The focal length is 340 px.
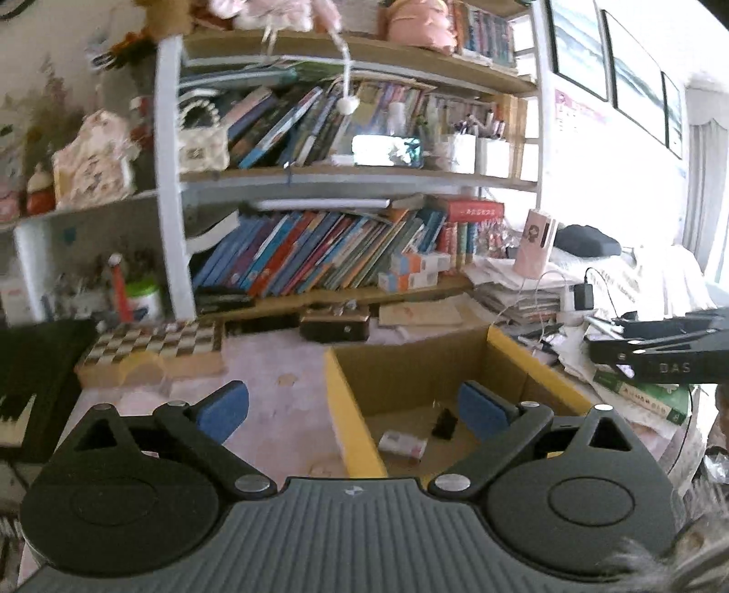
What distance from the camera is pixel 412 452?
1.197 feet

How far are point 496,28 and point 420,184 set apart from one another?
1.882 ft

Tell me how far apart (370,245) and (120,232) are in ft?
2.161

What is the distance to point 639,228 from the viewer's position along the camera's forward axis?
159.6 cm

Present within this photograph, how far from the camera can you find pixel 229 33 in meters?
0.468

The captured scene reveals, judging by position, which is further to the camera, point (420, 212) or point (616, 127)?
point (616, 127)

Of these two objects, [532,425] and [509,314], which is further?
[509,314]

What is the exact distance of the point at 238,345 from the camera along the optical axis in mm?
633

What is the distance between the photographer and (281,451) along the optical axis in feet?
1.263

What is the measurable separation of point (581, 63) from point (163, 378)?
1972 mm

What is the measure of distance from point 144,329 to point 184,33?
0.584 m

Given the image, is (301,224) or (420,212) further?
(420,212)

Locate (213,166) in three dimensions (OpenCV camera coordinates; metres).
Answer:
(-0.258, -0.256, 0.565)

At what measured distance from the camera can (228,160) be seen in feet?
1.933

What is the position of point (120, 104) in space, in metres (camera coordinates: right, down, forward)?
(-0.546, -0.466, 0.560)

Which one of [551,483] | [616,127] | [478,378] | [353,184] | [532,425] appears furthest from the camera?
[616,127]

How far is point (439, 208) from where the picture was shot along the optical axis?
0.886 m

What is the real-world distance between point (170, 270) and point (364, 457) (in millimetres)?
516

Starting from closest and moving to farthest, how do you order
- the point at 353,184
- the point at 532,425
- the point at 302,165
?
the point at 532,425
the point at 302,165
the point at 353,184

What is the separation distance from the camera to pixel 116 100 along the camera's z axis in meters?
0.553

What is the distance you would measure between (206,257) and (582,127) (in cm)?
166.2

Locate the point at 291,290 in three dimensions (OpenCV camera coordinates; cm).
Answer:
(-13.8, -2.9, 77.6)

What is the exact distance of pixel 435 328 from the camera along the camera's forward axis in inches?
27.57
